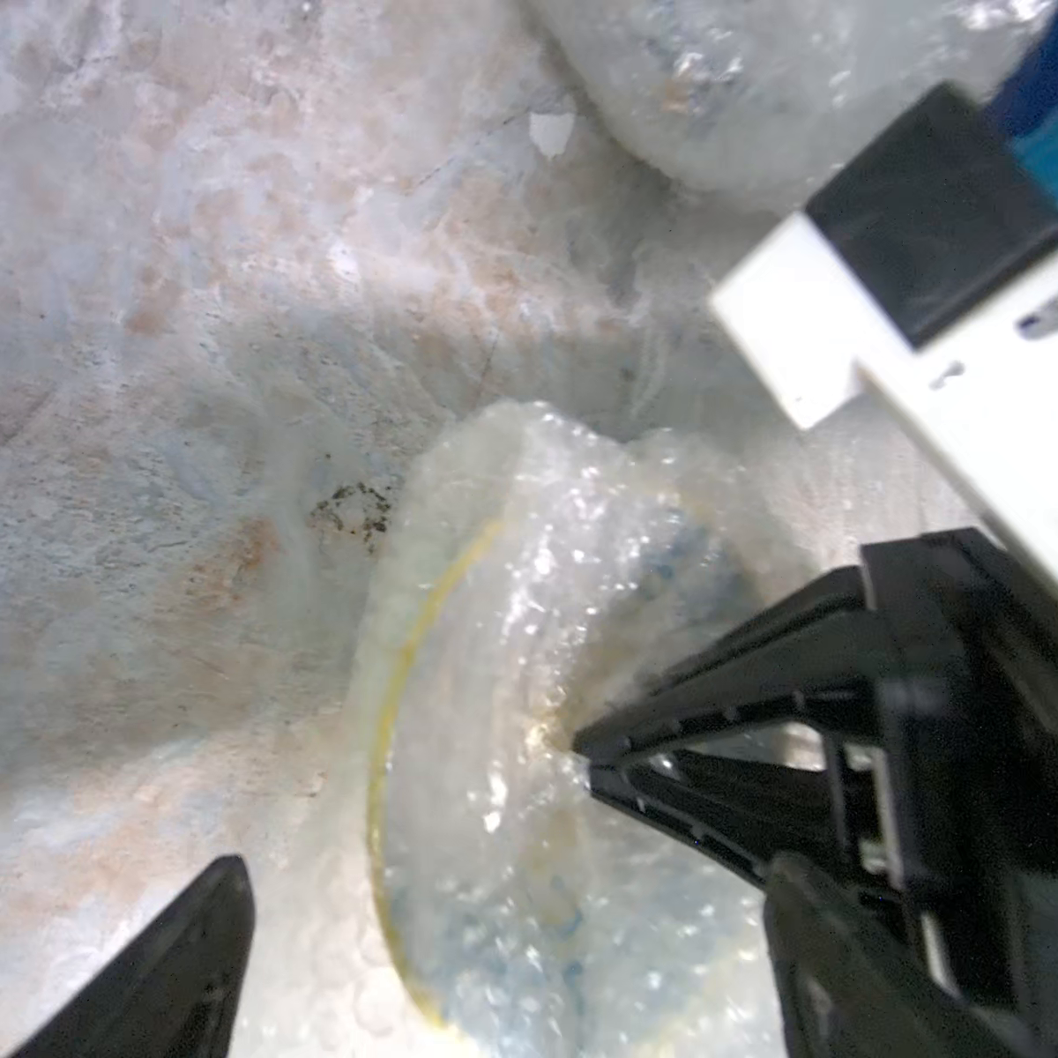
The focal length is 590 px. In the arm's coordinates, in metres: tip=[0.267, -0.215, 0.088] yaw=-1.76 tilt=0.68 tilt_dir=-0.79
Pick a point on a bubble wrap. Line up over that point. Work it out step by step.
Bubble wrap: pixel (744, 93)
Where the gripper would land: (390, 745)
Error right in the picture: about 0.074 m
Error up in the picture: about 0.161 m
Picture right, in the arm's axes = (cos(yaw), sin(yaw)) = (cos(-1.76), sin(-1.76)) = (-0.188, -0.982)
Picture up, in the arm's axes = (-sin(yaw), cos(yaw)) = (0.982, -0.188)
Move = error right * picture right + error up * picture up = 0.074 * (-0.188, -0.982) + 0.161 * (0.982, -0.188) = (0.144, -0.103) m
New position = tip + move = (0.267, -0.215) + (0.144, -0.103) = (0.411, -0.318) m
Length of the move = sqrt(0.144^2 + (-0.103)^2) = 0.177 m
Lined up before moving (within 0.02 m)? 0.177 >= 0.02, so no
